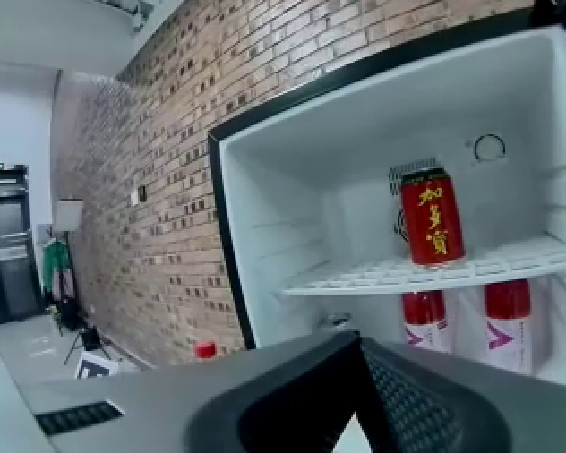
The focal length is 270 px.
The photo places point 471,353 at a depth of 333 mm.
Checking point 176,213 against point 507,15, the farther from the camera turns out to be point 176,213.
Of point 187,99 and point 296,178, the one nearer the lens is point 296,178.
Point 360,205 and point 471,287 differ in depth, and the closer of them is point 471,287.
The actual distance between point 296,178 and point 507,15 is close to 358 mm.
